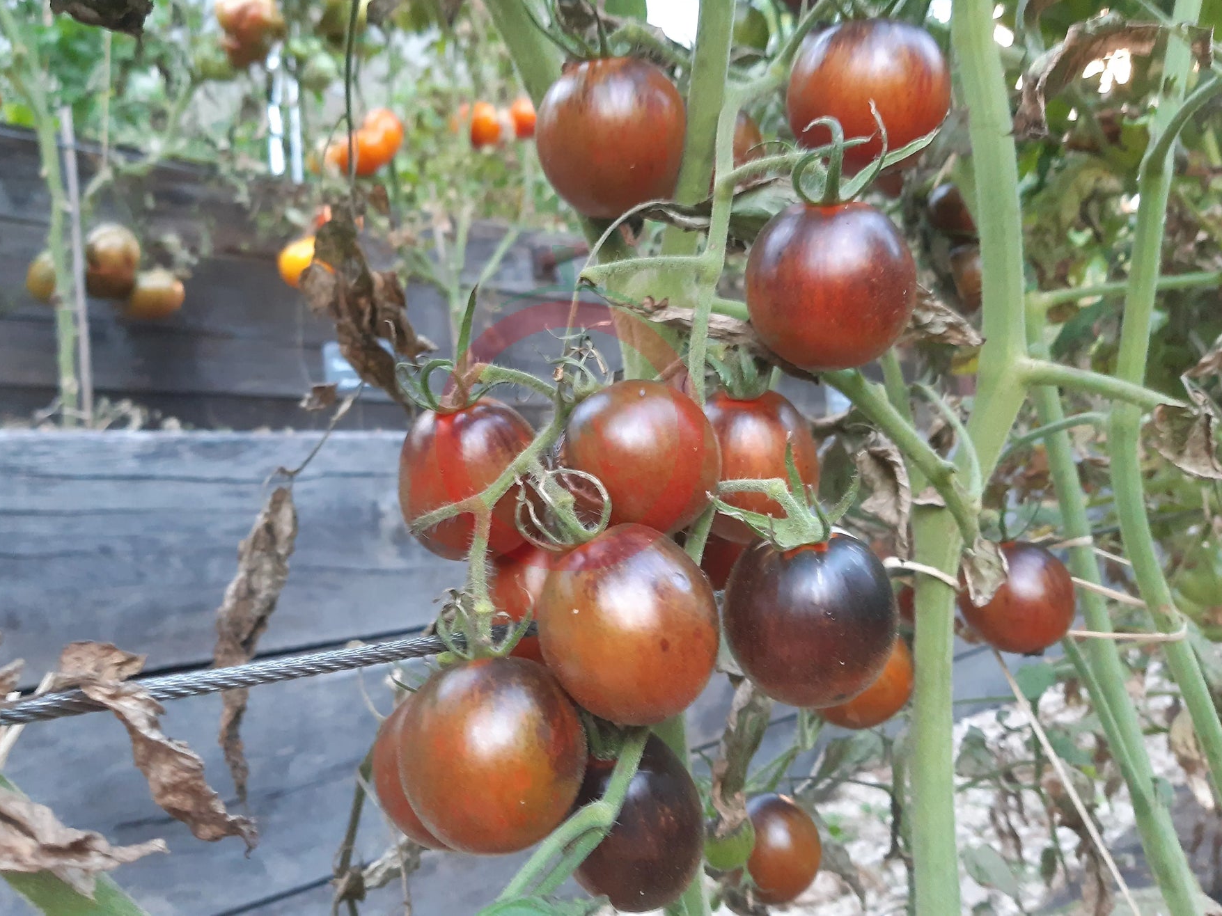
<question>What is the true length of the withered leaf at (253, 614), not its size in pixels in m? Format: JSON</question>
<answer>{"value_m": 0.089}</answer>
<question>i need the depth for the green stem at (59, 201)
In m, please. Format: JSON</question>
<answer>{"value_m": 0.589}</answer>
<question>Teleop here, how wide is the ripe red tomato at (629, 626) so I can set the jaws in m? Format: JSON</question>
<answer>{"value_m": 0.039}</answer>
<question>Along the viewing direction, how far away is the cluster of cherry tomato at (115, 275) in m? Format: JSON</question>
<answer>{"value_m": 0.624}</answer>
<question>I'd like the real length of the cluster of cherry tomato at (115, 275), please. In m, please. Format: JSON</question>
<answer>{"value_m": 0.086}</answer>
